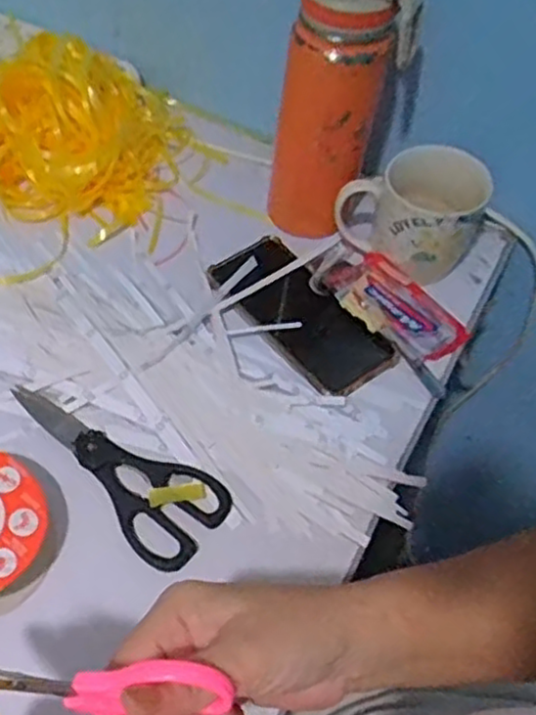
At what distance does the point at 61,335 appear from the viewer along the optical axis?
577 millimetres

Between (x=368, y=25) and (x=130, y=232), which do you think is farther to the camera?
(x=130, y=232)

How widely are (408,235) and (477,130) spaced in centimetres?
10.6

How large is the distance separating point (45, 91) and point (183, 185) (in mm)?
151

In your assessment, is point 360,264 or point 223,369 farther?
point 360,264

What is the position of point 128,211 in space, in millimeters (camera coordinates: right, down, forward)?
(-133, -137, 687)

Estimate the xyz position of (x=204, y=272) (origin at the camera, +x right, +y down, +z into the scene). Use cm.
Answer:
(-5.7, -7.4, 64.2)

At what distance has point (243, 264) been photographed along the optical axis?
0.639 m

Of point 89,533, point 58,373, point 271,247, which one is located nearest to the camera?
point 89,533

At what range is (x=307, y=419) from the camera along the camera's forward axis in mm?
563

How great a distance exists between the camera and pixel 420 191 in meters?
0.684

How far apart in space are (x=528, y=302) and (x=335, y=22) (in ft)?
1.245

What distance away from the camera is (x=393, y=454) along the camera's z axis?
0.563m

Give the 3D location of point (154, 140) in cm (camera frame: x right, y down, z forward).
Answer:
(-11.7, -21.7, 74.0)

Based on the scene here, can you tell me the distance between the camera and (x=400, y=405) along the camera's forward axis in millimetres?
592

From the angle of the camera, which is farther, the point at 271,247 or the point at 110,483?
the point at 271,247

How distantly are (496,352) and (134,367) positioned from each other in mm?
489

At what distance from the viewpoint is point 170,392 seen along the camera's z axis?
0.555 meters

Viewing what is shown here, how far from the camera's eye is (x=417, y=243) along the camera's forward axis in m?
0.621

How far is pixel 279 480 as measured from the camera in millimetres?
536

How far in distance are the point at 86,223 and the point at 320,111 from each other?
233mm

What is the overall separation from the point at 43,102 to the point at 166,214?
14.8 centimetres

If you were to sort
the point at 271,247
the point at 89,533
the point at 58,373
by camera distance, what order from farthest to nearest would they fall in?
the point at 271,247 → the point at 58,373 → the point at 89,533
